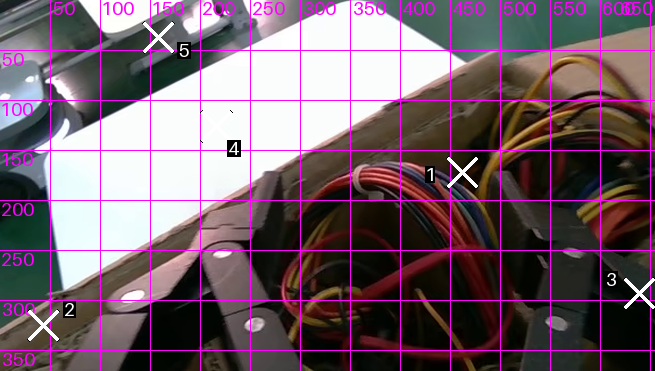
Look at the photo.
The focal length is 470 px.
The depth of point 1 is 237mm.
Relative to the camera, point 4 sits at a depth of 698mm.
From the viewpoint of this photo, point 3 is 97mm away.
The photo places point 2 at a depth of 175mm.
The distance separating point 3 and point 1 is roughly 143mm.
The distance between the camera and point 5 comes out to 2247mm.
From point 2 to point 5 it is 2309mm.
